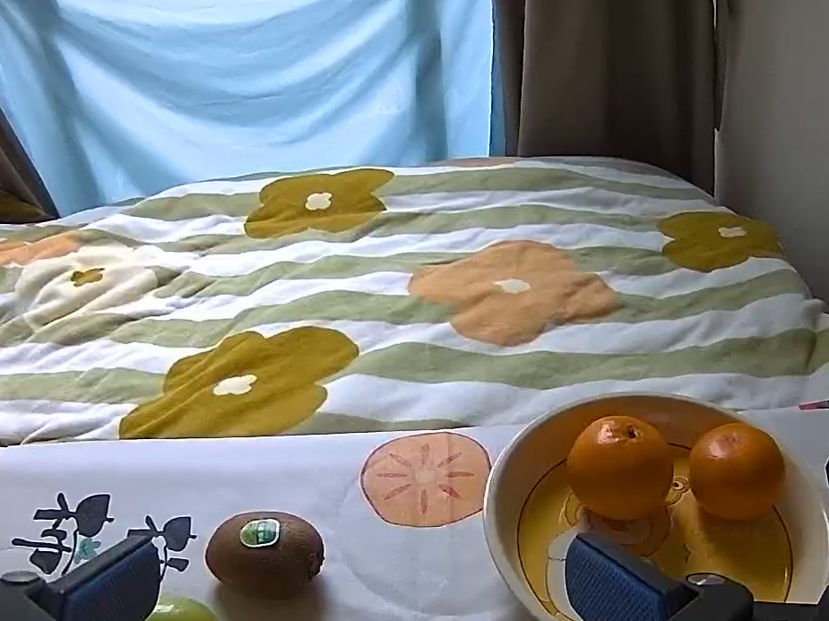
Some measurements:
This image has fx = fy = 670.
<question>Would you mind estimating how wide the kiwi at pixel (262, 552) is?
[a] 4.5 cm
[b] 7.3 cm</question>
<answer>[a]</answer>
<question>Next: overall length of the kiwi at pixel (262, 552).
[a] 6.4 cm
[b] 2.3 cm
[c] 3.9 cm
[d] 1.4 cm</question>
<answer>[a]</answer>
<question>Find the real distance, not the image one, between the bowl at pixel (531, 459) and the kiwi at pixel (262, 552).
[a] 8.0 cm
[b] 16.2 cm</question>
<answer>[b]</answer>
